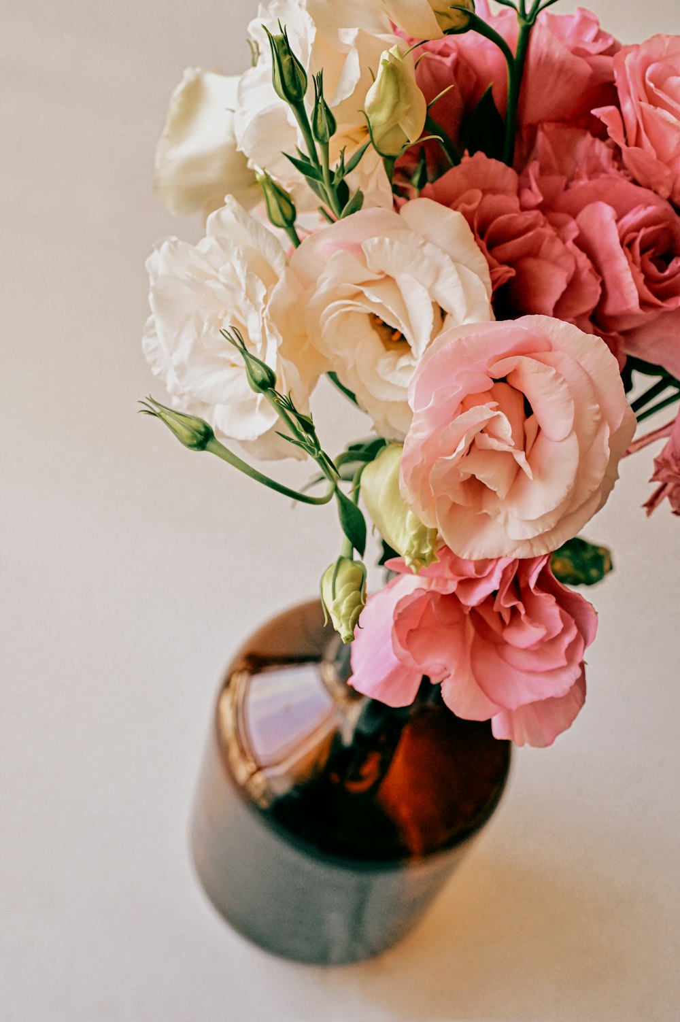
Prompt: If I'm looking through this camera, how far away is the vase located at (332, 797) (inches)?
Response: 21.2 inches

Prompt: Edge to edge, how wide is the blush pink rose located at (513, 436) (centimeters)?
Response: 6.0 centimeters

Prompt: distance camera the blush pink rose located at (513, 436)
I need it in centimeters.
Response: 36.1 centimeters

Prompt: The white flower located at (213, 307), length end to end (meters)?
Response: 0.062 meters

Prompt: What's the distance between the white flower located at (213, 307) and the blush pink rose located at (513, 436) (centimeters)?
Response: 8.7 centimeters

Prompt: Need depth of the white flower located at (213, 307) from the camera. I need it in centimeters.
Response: 39.0 centimeters

